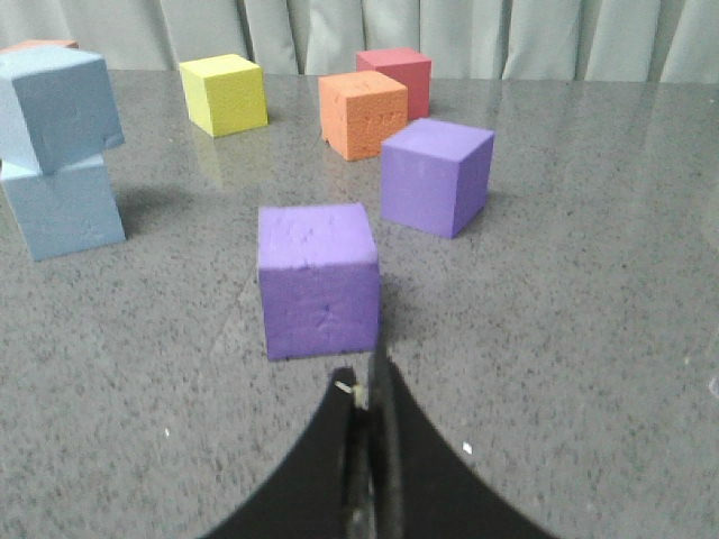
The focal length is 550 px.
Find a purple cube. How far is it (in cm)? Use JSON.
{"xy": [435, 162], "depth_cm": 36.2}
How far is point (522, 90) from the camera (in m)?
0.67
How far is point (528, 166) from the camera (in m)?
0.48
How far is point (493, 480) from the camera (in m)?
0.23
